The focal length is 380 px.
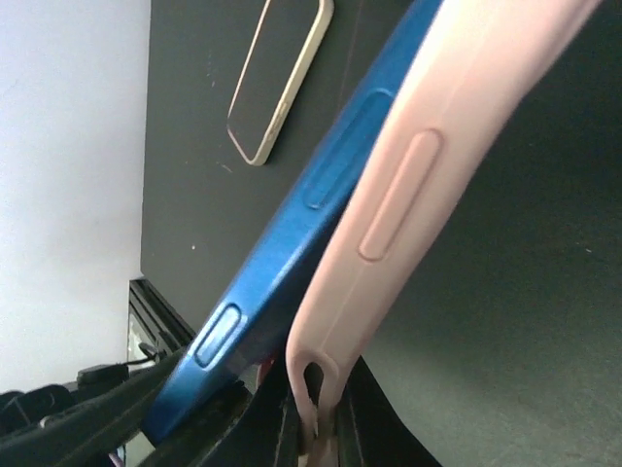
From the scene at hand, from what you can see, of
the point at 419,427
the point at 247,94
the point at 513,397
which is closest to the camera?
the point at 513,397

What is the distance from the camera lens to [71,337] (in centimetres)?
69.8

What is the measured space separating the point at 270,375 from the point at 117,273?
2.384ft

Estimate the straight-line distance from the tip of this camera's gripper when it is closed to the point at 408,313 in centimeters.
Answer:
14.3

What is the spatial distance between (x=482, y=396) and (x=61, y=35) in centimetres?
73.0

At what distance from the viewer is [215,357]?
83 millimetres

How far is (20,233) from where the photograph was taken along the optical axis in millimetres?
617

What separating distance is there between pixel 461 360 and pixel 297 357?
0.548ft

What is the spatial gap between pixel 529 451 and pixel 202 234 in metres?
0.384

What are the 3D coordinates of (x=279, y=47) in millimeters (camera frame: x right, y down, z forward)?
(-22, -150, 303)

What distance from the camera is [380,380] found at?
0.245 m

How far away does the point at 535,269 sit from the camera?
0.555 feet

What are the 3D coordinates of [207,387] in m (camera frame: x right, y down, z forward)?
(-0.023, 0.035, 0.087)

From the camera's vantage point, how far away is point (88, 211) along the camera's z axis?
26.10 inches

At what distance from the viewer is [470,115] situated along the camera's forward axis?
0.046 m

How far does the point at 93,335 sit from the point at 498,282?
750mm

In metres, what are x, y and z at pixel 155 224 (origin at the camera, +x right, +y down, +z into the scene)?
(-0.246, -0.017, 0.617)

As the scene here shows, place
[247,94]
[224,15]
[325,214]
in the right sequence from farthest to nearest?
[224,15]
[247,94]
[325,214]

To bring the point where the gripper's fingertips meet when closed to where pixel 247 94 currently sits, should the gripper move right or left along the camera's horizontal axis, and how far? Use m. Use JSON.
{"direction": "left", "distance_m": 0.057}

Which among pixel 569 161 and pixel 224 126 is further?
pixel 224 126

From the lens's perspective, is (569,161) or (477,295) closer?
(569,161)

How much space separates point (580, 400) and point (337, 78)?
230mm

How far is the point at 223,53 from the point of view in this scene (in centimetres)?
40.9

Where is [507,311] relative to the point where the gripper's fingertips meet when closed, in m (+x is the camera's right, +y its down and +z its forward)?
(0.093, 0.003, 0.084)

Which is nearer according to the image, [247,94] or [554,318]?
[554,318]

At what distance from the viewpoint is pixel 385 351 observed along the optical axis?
241 millimetres

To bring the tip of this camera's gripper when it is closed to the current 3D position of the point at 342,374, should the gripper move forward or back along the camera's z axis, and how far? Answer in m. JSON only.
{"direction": "back", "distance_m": 0.033}
